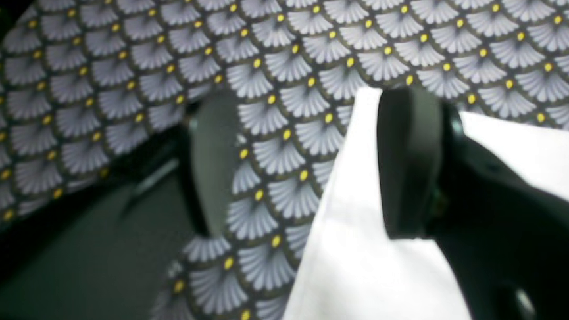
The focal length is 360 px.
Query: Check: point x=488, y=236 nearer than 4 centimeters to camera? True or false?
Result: false
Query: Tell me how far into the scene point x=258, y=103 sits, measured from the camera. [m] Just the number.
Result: 0.234
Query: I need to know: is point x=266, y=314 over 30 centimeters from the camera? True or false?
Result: false
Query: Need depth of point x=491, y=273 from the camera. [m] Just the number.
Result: 0.071
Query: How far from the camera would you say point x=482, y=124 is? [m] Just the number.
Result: 0.204
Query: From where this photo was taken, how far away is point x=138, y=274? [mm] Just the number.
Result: 79
